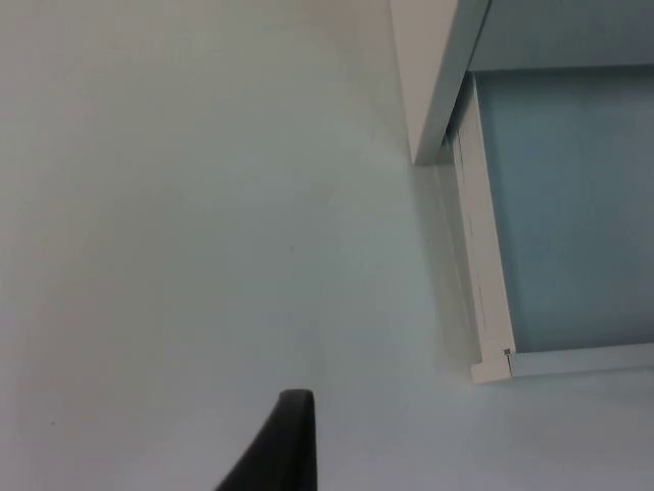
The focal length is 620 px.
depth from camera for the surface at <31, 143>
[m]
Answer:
It's 0.445m away.
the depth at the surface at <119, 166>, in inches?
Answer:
17.3in or so.
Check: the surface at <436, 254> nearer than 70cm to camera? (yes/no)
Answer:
Yes.
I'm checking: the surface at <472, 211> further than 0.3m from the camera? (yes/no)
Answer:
Yes.
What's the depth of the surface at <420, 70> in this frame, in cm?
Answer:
39.2cm from the camera.
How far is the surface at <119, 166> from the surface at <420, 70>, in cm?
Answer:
It comes to 21.5cm.
